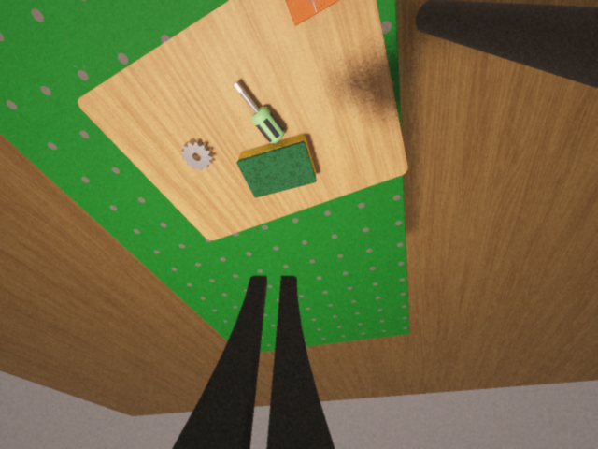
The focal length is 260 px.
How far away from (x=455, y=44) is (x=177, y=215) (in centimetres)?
113.7

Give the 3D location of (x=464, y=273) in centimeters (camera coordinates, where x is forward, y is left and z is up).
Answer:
(184.7, -118.8, -35.1)

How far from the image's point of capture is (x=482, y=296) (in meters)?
2.034

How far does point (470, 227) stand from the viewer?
61.11 inches

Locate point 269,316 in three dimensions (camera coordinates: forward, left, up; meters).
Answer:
(0.649, 0.074, -0.232)

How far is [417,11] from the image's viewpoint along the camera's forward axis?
888 millimetres

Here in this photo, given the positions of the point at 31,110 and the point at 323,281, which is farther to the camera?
the point at 323,281

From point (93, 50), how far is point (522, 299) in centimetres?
280.4

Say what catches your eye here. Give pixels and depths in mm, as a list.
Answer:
- screwdriver (263, 119): 299 mm
- sponge (277, 166): 334 mm
- gear (200, 150): 336 mm

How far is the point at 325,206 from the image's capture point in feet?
1.362

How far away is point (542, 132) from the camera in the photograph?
45.80 inches

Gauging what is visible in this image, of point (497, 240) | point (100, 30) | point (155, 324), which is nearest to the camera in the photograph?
point (100, 30)

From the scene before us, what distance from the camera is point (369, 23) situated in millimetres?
259

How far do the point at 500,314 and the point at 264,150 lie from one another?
2.737m

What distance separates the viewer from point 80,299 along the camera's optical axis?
2.114m

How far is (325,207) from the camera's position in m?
0.416

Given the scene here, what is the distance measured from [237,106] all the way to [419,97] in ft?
3.361

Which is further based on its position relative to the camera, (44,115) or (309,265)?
(309,265)
